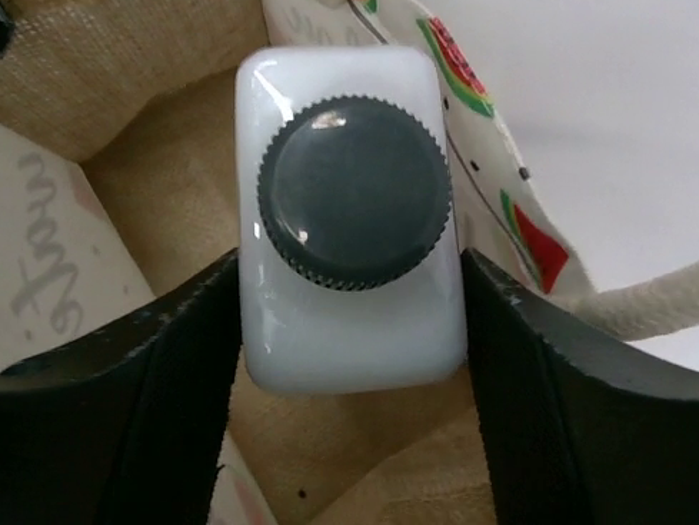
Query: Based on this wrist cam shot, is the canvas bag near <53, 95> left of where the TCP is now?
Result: yes
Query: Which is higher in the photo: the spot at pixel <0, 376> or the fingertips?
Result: The fingertips are higher in the photo.
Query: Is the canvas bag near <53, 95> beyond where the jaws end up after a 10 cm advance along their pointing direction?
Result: no
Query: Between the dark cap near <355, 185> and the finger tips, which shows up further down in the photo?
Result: The finger tips are further down in the photo.
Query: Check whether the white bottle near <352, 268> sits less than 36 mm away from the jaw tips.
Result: no
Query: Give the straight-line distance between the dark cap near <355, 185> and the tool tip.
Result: That's about 51 mm.
